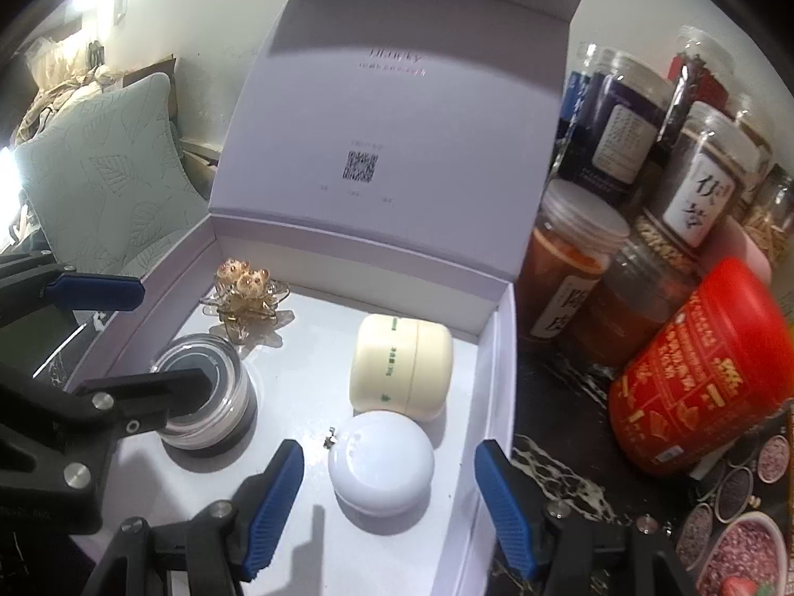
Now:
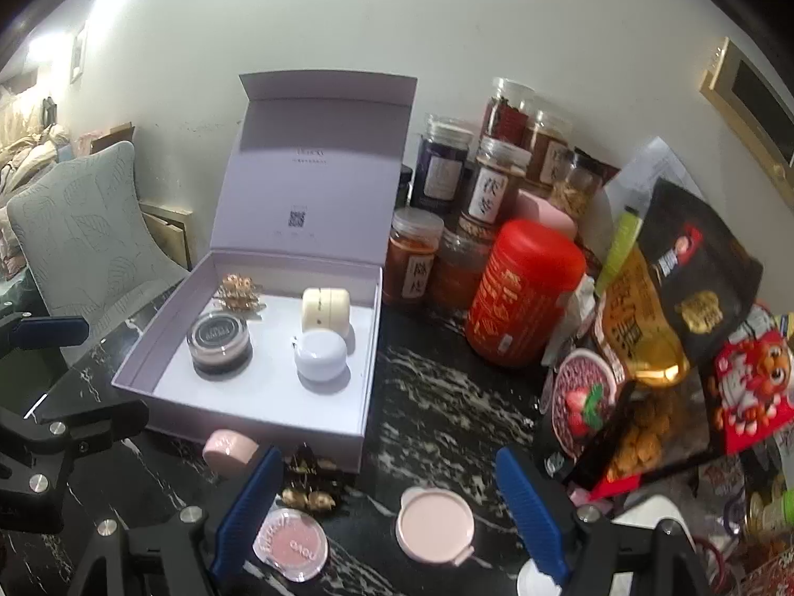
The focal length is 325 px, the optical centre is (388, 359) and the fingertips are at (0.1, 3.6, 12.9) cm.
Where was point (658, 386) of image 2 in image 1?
out of view
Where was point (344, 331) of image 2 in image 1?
[432, 416]
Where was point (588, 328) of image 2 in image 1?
[781, 477]
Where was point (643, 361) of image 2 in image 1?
out of view
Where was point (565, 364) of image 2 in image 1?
[737, 524]
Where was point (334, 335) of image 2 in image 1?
[411, 433]
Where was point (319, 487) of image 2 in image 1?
out of view
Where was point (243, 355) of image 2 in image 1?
[235, 433]
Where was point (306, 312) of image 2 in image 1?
[361, 369]
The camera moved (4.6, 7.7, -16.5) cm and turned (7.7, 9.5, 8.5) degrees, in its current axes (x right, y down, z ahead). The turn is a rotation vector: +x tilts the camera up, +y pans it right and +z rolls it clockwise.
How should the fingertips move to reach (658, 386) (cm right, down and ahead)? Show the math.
Same point in image 1: out of view, so can't triangulate
Depth ≈ 15.4 cm
Right of the camera ≈ 17.3 cm
Down from the camera ≈ 1.7 cm
From the fingertips = (right, down, depth) − fingertips = (17.3, 1.7, 15.4) − (0.1, 3.6, 12.9) = (17.2, -1.9, 2.5) cm
Would the fingertips close on that exact spot? no
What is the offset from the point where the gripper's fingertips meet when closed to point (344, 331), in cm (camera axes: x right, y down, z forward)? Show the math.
Same point in image 1: (432, 416)
Lens distortion: small
With the camera's turn undone = (432, 416) rotated by (-7.7, -9.5, -8.5) degrees = (390, 458)
Shift in y = 458 − 331 = 127 px
Pixels from centre = 458 − 359 = 99 px
Depth = (focal length × move down − pixels from centre × move ahead) ÷ shift = (325 × 7.7 − 99 × (-16.5)) ÷ 127 = (2502.5 − (-1633.5)) ÷ 127 = 4136 ÷ 127 = 32.6 cm
Right of the camera = (x − centre x) × depth ÷ focal length = (344 − 388) × 32.6 ÷ 325 = -4.4 cm
Down from the camera = (y − centre y) × depth ÷ focal length = (331 − 359) × 32.6 ÷ 325 = -2.8 cm
From the fingertips = (right, down, depth) − fingertips = (-4.4, -2.8, 32.6) − (0.1, 3.6, 12.9) = (-4.5, -6.4, 19.7) cm
Would the fingertips close on that exact spot? no
